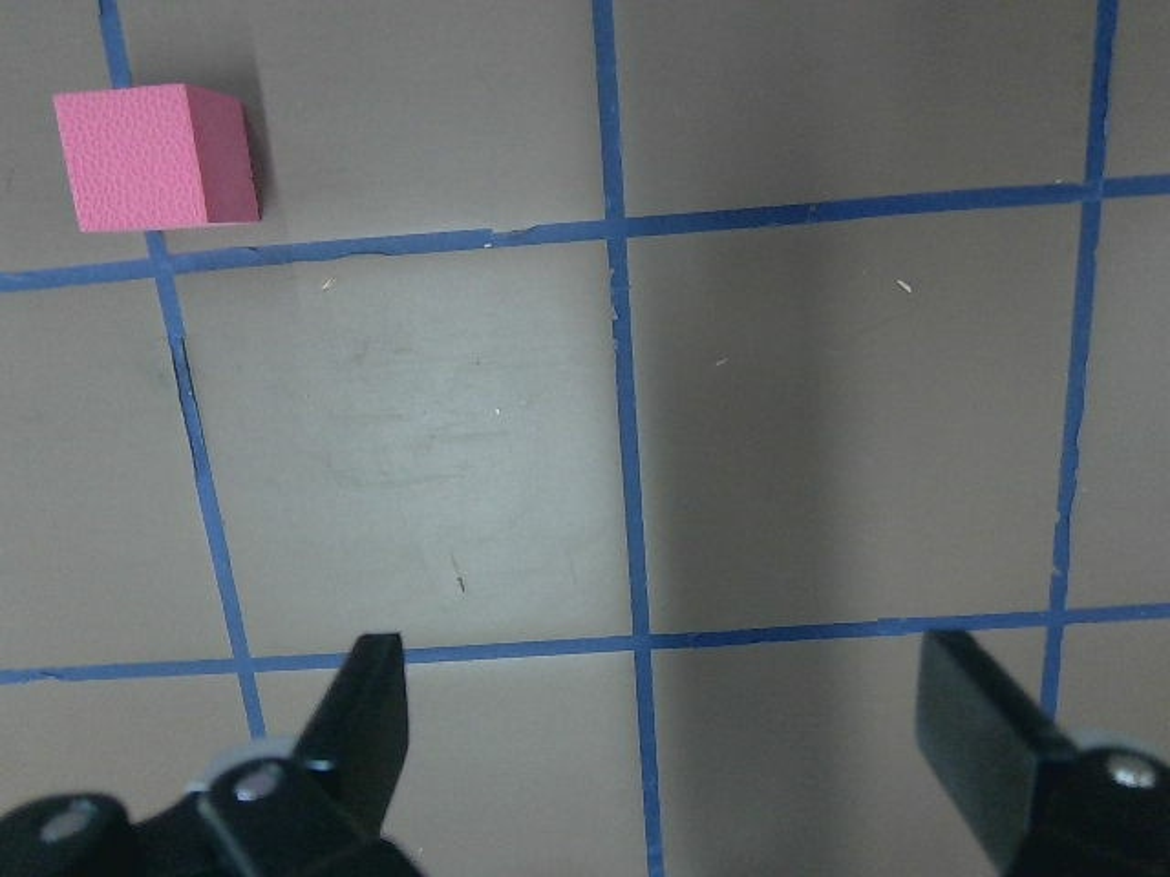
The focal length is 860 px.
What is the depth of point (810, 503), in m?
0.470
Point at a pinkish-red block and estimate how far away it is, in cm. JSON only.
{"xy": [156, 154], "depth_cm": 36.9}
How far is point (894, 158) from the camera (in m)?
0.418
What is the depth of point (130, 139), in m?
0.367
